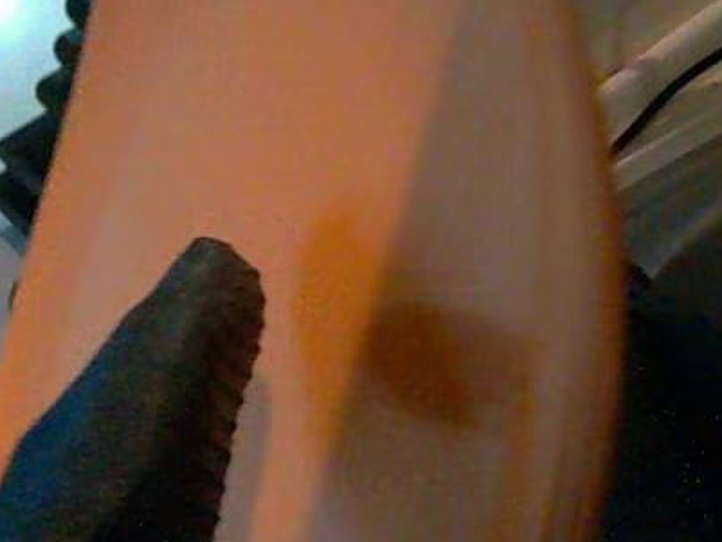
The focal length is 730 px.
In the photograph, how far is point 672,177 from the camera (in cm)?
33.4

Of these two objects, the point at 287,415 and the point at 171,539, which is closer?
the point at 171,539

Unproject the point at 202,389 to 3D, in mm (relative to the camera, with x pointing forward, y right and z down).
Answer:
(74, -16, 12)

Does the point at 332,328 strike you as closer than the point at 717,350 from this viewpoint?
No

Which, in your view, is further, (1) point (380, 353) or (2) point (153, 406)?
(1) point (380, 353)

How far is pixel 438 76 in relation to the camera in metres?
0.103

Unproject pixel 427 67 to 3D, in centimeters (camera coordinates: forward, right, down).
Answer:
(10.5, 1.0, -3.0)

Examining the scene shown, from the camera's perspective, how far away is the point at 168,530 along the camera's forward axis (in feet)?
0.211

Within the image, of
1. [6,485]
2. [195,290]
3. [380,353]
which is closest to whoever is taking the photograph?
[6,485]

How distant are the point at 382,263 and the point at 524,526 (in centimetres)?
5.2

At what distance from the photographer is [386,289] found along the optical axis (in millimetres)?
112

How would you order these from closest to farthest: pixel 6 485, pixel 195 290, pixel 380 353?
pixel 6 485, pixel 195 290, pixel 380 353

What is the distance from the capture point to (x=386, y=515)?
0.105m

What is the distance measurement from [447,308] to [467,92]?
29 millimetres

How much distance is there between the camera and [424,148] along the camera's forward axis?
10.6 centimetres

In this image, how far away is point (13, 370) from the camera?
241 millimetres

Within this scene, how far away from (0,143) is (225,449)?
75.8 cm

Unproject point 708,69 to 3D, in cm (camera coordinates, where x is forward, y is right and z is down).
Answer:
(35.8, 17.5, -10.2)

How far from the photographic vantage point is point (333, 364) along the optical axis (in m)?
0.121

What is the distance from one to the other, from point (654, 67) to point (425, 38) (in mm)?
314

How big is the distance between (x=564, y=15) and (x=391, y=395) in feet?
0.197

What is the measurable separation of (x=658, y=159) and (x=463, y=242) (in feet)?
0.987

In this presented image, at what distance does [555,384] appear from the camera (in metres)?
0.067
